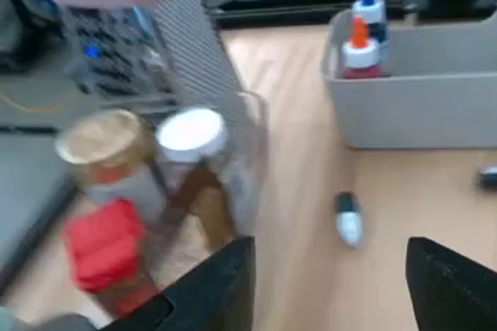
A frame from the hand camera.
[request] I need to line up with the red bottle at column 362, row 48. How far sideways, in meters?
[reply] right by 0.046 m
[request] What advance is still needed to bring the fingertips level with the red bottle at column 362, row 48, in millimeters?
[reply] about 293 mm
